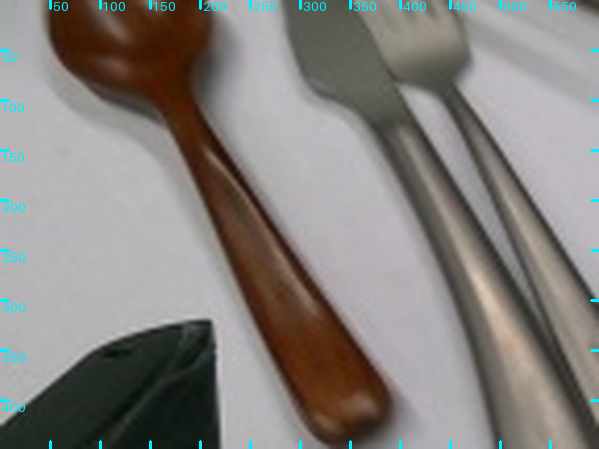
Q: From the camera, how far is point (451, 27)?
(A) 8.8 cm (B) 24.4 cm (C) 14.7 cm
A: B
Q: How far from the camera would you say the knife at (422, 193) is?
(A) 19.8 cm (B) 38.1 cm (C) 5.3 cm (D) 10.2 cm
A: A
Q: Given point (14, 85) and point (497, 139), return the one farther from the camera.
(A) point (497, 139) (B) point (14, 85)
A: B
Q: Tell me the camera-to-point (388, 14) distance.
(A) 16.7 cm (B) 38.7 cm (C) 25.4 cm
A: C
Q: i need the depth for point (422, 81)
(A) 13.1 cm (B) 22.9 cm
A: B
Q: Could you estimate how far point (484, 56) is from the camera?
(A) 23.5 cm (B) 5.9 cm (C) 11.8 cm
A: A
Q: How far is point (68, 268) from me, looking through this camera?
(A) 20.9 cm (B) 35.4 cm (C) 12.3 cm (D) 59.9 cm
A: A
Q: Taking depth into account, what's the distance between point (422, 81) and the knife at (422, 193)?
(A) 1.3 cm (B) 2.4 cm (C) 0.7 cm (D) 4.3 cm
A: D
